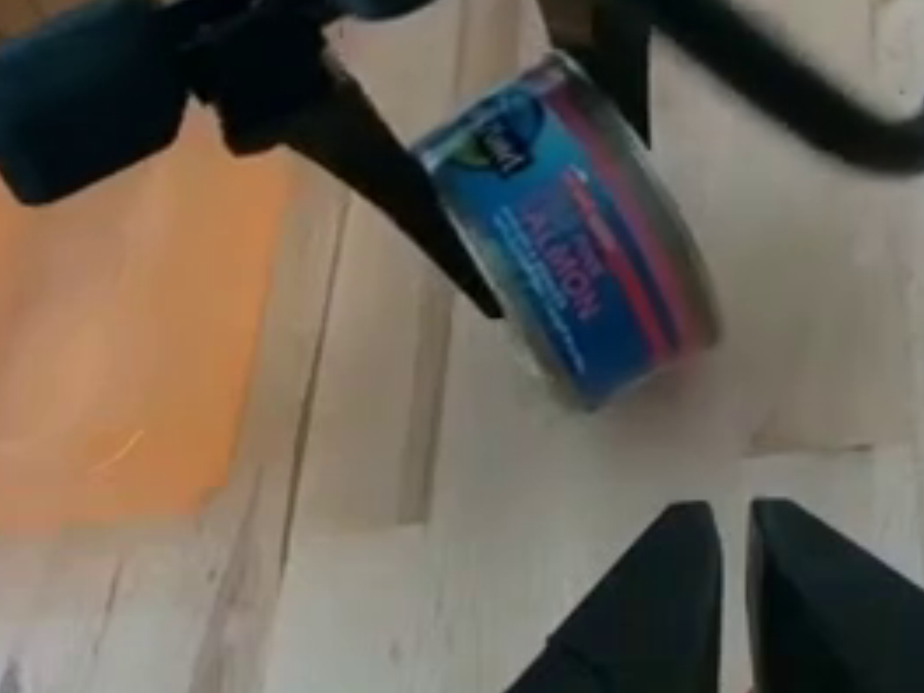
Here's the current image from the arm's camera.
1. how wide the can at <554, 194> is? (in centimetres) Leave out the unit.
4.3
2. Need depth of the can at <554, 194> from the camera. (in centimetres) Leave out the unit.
25.0
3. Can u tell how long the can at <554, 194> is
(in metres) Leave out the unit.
0.074
